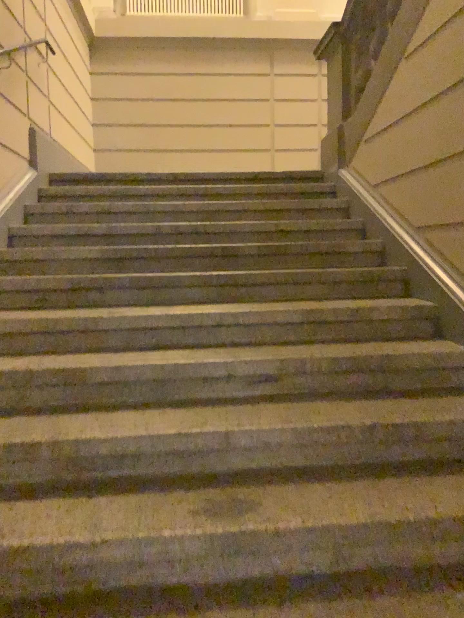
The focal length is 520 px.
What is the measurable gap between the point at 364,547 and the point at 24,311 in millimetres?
1743

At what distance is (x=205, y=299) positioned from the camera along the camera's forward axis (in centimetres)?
254

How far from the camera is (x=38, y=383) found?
1.90 meters

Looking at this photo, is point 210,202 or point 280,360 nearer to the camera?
point 280,360

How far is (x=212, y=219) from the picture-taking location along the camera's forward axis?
3.51m

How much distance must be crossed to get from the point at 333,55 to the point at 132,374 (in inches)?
126

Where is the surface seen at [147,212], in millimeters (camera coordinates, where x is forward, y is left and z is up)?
(3553, 575, 618)

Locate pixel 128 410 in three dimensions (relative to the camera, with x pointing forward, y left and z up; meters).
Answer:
(1.85, 0.37, -0.39)

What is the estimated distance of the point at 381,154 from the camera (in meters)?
3.06

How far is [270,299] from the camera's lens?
256 cm

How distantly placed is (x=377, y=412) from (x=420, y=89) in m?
1.67

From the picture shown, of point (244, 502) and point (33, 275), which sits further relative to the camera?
point (33, 275)

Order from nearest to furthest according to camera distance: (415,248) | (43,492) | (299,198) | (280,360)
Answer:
1. (43,492)
2. (280,360)
3. (415,248)
4. (299,198)

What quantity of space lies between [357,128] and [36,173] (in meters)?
2.32

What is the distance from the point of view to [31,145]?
3404 mm

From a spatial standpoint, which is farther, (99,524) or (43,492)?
(43,492)

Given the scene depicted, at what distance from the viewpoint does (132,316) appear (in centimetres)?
235

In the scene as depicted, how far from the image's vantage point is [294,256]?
3045 mm

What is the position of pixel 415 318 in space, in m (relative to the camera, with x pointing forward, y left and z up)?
(2.39, -0.85, -0.08)

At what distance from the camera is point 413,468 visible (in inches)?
66.4

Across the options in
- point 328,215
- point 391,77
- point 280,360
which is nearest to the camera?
point 280,360

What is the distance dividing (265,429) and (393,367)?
27.1 inches

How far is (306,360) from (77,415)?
35.1 inches
